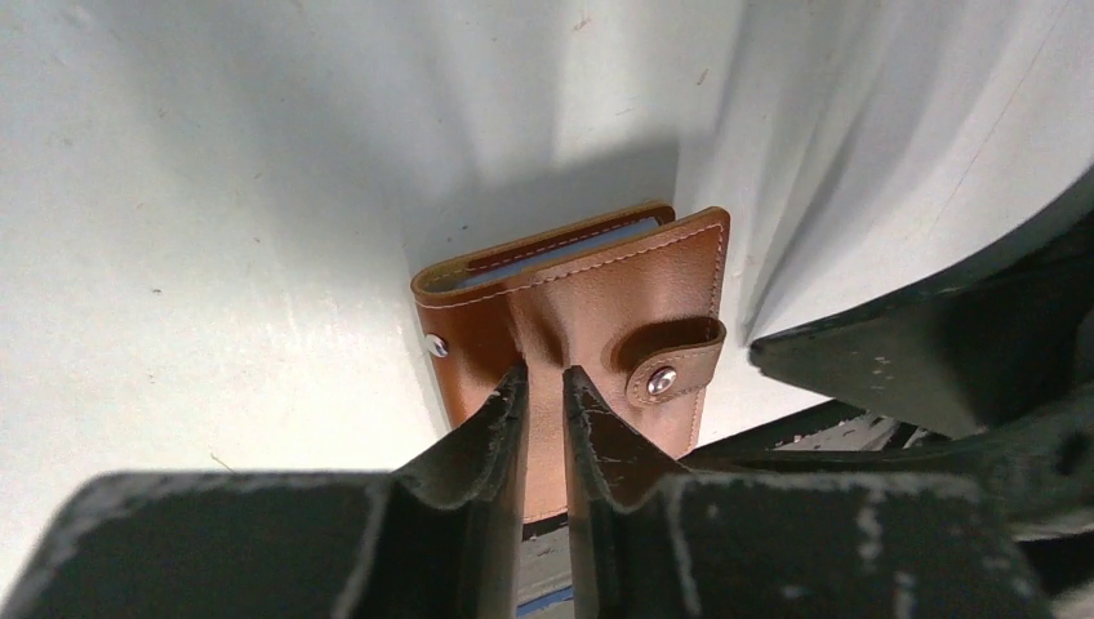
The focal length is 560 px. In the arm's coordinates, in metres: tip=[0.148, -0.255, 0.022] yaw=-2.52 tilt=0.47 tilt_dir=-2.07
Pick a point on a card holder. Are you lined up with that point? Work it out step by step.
Card holder: at (606, 303)
Going straight down, the gripper lands at: (535, 366)
Offset right in the image ≈ 0.019 m
Offset up in the image ≈ 0.017 m
Image right, in the arm's axes = (cos(yaw), sin(yaw)) = (cos(-2.52), sin(-2.52)) = (-0.813, -0.582)
Image up, in the arm's axes = (-sin(yaw), cos(yaw)) = (0.582, -0.813)
Move = offset right × image right + offset up × image up = 0.019 × (-0.813, -0.582) + 0.017 × (0.582, -0.813) = (-0.006, -0.025) m
Goal = tip + move = (0.148, -0.255) + (-0.006, -0.025) = (0.142, -0.280) m
Length of the move = √((-0.006)² + (-0.025)²) = 0.026 m
Lined up (within 0.02 m)? 0.026 ≥ 0.02, so no
